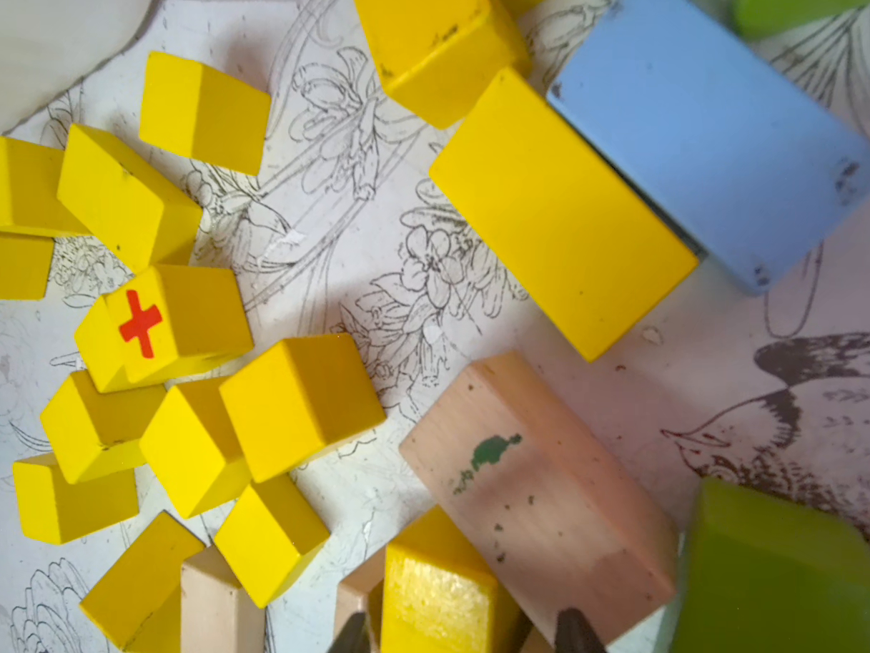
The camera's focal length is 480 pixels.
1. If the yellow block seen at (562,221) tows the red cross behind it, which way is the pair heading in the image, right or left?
right
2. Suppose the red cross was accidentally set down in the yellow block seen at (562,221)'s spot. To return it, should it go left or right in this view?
left
